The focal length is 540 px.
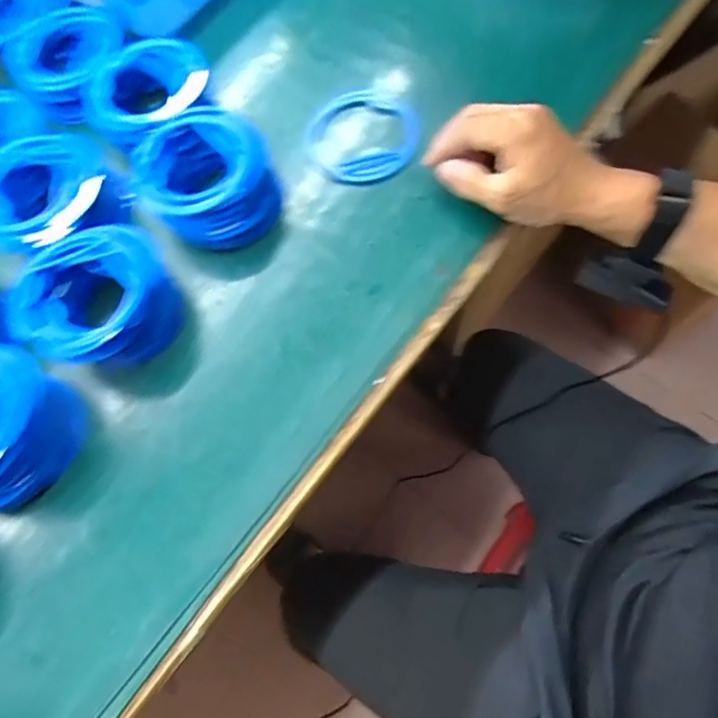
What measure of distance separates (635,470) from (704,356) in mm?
758

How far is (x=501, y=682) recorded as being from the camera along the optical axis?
0.488m

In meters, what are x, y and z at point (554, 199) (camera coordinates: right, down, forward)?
(0.142, -0.116, 0.394)

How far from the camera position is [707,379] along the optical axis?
115.9 cm

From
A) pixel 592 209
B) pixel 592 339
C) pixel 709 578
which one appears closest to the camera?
pixel 709 578

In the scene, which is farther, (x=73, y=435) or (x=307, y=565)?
(x=307, y=565)

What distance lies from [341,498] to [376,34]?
32.56 inches

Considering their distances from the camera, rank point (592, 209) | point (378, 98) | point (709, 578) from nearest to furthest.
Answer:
point (709, 578), point (592, 209), point (378, 98)

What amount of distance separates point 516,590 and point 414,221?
14.28 inches

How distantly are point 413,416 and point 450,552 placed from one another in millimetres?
281

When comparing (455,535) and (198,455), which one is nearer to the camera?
(198,455)

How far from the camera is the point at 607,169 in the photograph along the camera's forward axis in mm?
400

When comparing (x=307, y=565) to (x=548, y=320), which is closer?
(x=307, y=565)

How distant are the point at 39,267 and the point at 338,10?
0.383 m

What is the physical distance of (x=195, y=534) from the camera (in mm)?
375

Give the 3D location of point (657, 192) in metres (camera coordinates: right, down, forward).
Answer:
(0.211, -0.118, 0.383)

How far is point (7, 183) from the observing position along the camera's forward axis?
1.462 feet

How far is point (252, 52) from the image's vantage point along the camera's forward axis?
53.0 centimetres

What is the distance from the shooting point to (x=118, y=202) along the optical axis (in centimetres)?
45.0

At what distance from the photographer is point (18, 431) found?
1.219 feet

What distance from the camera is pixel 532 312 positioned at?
4.085 ft

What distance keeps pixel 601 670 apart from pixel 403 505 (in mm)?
702

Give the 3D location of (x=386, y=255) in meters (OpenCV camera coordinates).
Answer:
(0.023, -0.084, 0.439)
